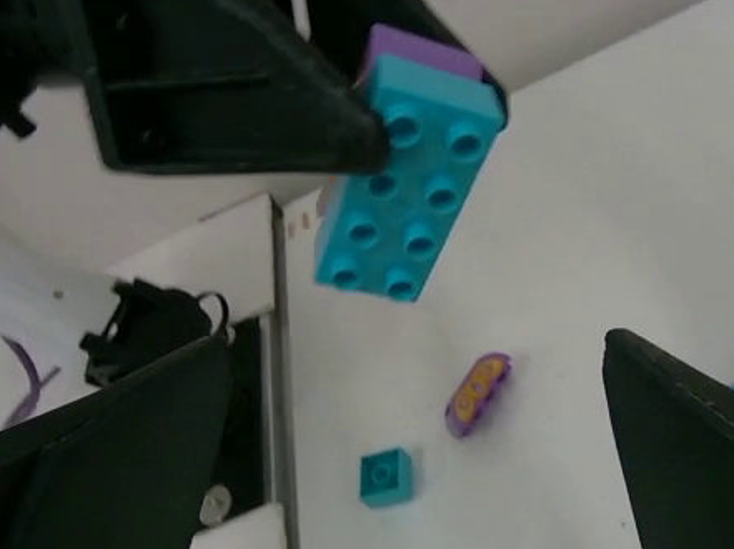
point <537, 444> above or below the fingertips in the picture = Below.
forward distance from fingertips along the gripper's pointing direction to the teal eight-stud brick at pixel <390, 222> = 4 cm.
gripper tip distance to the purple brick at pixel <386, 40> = 8 cm.
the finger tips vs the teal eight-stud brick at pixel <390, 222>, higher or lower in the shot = Lower.
